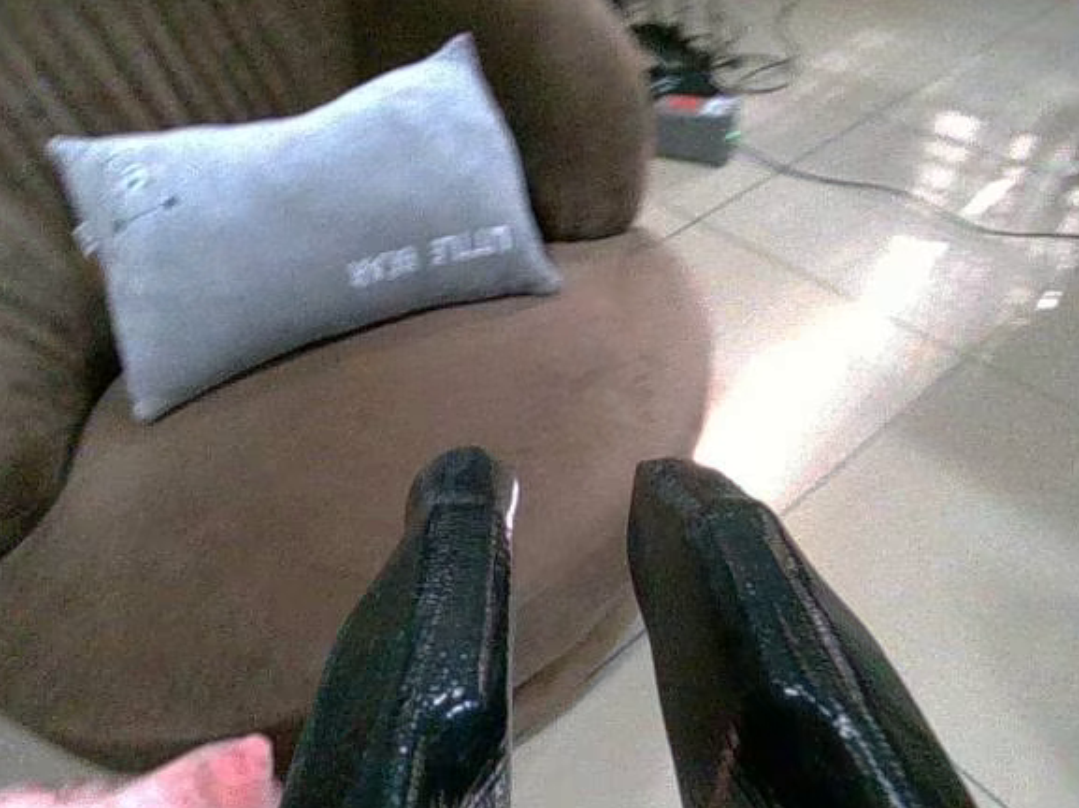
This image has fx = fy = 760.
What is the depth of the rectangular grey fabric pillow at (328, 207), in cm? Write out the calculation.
Actual size ≈ 37.6 cm
Edges: (103, 280), (515, 148)
Size in the image = sqrt((515 - 103)^2 + (280 - 148)^2) = 433 px
Depth = focal length * actual size / size in the image = 760 * 37.6 / 433 = 66.0 cm
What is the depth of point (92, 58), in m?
0.710
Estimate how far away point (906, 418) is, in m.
1.016
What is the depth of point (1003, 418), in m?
0.992
